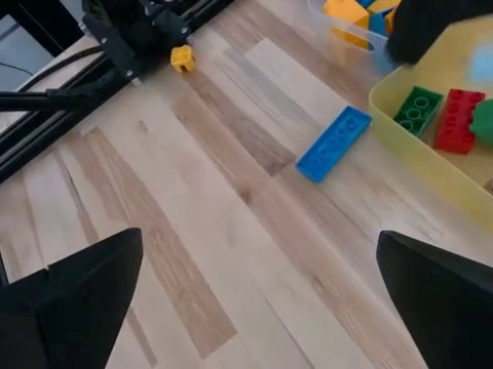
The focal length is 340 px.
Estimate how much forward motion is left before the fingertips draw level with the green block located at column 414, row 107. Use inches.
I'd say 10.5 in.
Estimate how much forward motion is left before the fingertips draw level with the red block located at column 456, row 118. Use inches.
I'd say 9.5 in.
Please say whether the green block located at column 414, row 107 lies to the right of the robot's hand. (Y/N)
Y
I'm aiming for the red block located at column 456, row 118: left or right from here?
Right for the red block located at column 456, row 118.
